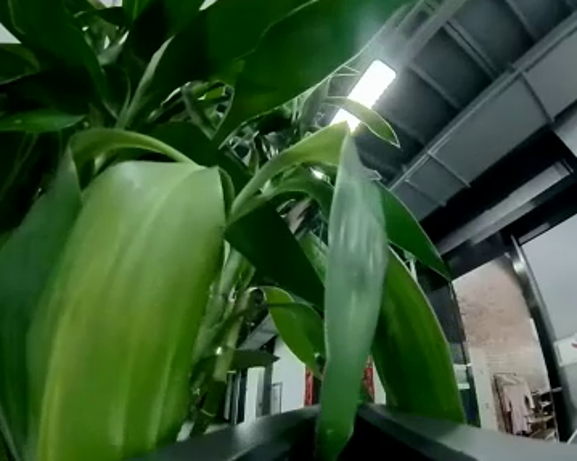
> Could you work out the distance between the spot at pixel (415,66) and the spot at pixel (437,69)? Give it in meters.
approx. 0.18 meters
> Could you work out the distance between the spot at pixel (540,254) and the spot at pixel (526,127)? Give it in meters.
approx. 1.14 meters
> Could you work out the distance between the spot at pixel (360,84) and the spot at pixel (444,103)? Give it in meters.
approx. 0.81 meters
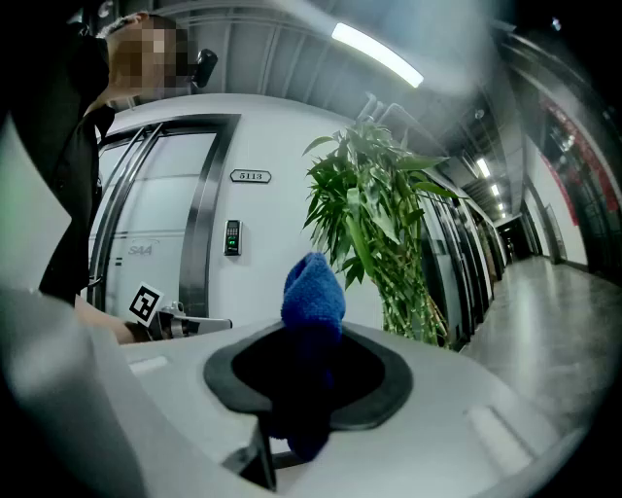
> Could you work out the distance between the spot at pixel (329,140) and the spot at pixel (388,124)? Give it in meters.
approx. 2.20 meters
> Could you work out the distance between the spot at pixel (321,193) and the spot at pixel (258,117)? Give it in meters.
approx. 1.28 meters
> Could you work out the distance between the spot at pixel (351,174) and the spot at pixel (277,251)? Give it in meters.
approx. 0.52 meters
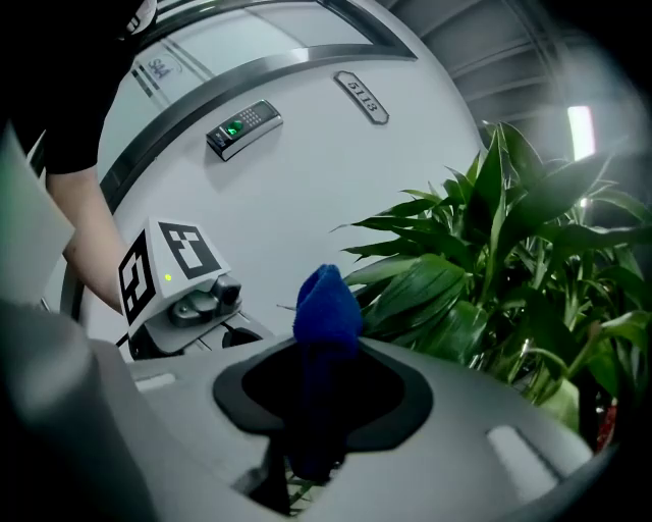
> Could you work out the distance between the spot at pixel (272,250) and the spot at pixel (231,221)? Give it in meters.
approx. 0.12 meters
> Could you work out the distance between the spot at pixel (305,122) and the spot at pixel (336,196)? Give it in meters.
approx. 0.24 meters
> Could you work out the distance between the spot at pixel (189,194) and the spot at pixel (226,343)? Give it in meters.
approx. 0.37 meters
